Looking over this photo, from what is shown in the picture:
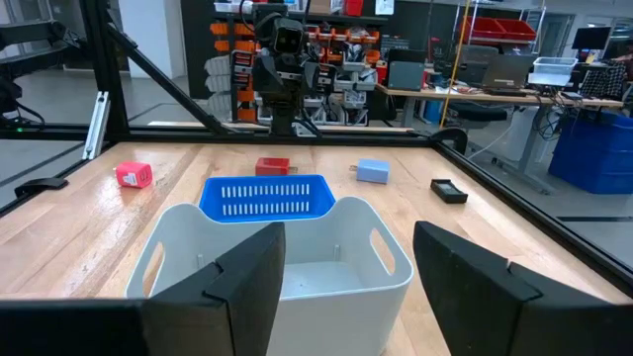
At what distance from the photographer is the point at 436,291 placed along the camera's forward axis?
88 mm

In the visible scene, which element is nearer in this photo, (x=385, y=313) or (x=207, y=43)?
(x=385, y=313)

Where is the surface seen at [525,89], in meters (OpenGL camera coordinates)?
(1.693, 0.741, -2.570)

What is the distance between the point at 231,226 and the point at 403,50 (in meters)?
2.157

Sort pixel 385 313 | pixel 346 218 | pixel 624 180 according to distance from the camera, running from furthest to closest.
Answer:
pixel 624 180
pixel 346 218
pixel 385 313

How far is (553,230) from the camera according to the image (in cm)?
42.5

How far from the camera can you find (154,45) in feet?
15.221

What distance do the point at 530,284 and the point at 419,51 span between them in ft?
7.772

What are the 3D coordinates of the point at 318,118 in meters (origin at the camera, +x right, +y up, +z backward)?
(0.008, 0.441, -2.262)

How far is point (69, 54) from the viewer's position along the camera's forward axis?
652 mm

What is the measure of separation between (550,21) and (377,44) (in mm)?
4047

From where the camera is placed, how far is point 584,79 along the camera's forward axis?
3.804 metres

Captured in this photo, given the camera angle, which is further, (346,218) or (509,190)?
(509,190)

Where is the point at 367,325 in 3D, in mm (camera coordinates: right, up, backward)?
(35, -102, -224)

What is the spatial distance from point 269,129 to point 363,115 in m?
1.666

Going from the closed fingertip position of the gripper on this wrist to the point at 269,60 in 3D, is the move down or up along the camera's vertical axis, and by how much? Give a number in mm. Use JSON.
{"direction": "up", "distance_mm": 214}

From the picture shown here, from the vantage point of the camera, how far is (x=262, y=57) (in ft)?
1.695

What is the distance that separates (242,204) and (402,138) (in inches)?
18.60

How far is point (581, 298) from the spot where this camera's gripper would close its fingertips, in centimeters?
6.4

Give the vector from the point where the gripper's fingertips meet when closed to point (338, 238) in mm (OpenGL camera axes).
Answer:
(12, -44, -233)

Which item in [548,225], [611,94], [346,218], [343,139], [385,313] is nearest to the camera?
[385,313]

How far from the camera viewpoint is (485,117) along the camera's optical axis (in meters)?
2.910

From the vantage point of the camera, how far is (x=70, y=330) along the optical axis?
0.035 metres

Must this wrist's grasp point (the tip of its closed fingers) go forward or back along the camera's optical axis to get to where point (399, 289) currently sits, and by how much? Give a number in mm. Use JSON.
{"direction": "forward", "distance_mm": 104}

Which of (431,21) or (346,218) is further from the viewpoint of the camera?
(431,21)

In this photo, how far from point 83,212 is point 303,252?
305 millimetres

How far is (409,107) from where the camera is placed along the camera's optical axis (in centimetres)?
259.8
